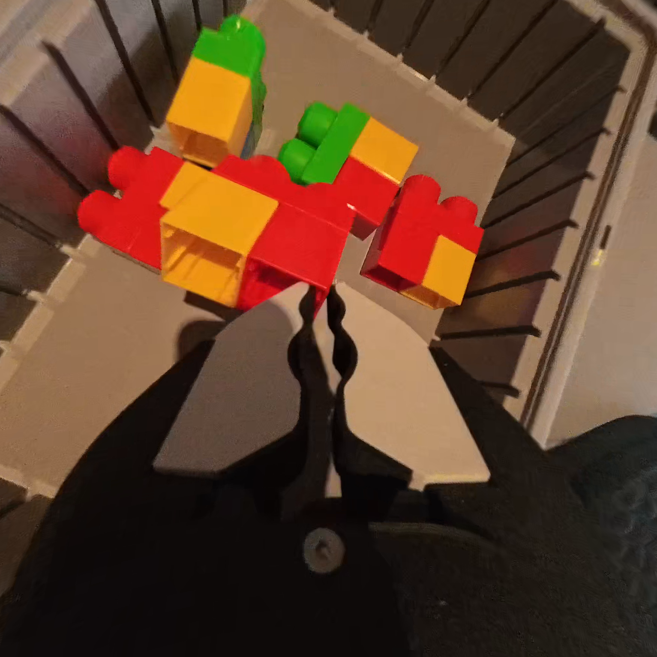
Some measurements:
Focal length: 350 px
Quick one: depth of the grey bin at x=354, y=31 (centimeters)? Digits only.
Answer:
26.1
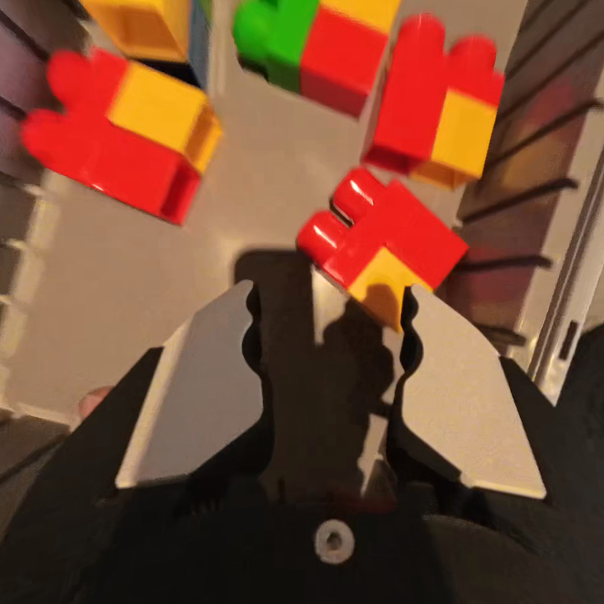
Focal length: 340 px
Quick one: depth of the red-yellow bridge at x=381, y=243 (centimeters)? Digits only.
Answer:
17.8
